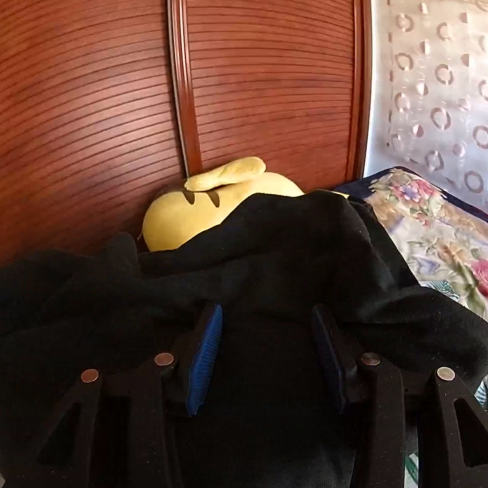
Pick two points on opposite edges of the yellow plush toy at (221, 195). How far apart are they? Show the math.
True size ≈ 36.2 cm
Opposite edges: (142, 230), (275, 173)
Apparent size = √((275 - 142)² + (230 - 173)²) = 145 px
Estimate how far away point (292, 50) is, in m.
0.668
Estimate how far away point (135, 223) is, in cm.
71.2
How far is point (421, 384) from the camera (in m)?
0.067
